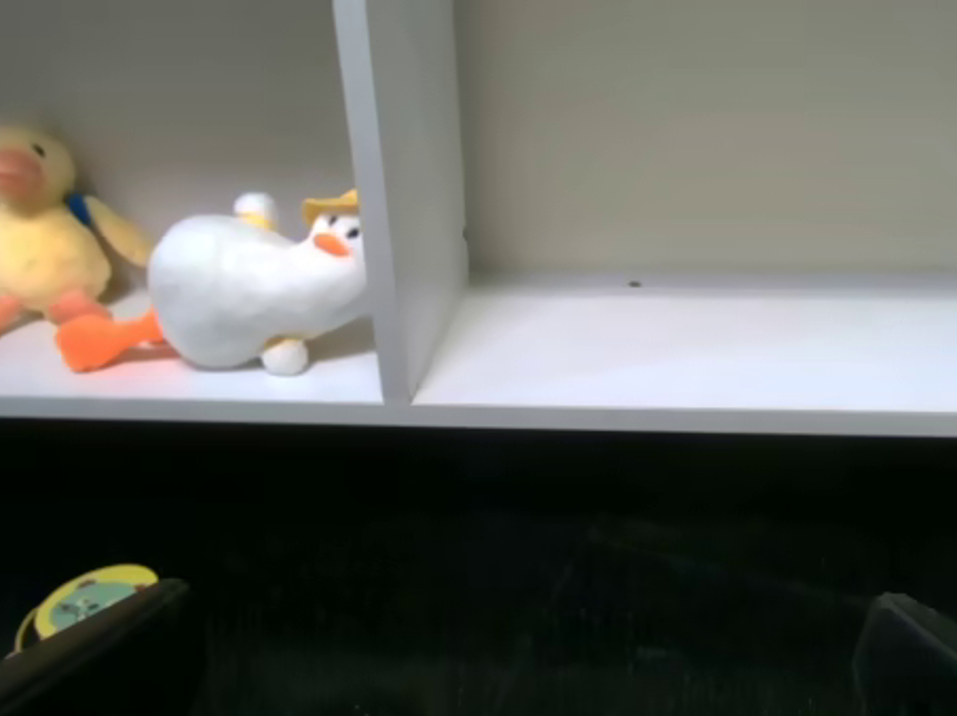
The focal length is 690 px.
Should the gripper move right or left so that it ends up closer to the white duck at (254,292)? left
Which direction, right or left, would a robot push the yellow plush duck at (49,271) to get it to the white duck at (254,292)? right
